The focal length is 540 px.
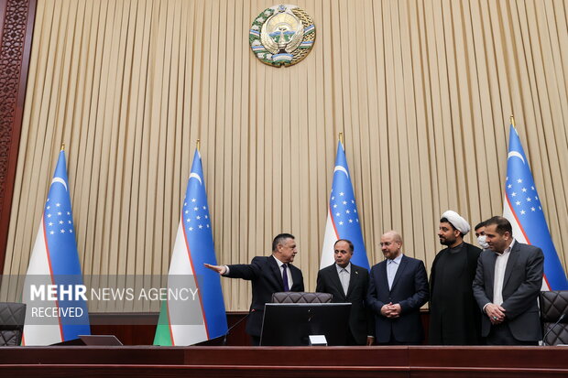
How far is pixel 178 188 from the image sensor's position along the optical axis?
501 centimetres

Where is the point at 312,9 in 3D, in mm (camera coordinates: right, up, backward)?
(289, 1800, -5375)

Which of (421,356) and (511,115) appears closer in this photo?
(421,356)

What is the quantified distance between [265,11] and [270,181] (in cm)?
177

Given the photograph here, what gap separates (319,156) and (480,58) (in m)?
1.71

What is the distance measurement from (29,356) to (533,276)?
239 cm

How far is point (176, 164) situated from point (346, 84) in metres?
1.78

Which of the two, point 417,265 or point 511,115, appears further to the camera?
point 511,115

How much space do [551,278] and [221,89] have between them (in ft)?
10.9

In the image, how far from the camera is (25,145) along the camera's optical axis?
17.3 ft

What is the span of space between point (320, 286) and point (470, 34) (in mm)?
2852

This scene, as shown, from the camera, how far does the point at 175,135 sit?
17.0 ft

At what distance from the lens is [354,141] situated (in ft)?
16.2

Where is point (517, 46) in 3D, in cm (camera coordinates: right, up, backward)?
(209, 128, -481)

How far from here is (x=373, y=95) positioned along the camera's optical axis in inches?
197

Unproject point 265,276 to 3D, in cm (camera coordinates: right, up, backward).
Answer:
(-13, -61, -369)

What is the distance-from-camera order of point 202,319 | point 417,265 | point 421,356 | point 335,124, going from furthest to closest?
point 335,124, point 202,319, point 417,265, point 421,356

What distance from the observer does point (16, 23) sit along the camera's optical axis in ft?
18.4

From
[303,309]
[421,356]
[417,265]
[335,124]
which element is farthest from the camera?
[335,124]

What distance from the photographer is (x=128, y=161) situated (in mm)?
5125

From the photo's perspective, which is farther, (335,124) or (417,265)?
(335,124)

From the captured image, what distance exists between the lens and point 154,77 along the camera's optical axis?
17.5 feet

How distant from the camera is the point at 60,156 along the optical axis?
4984mm
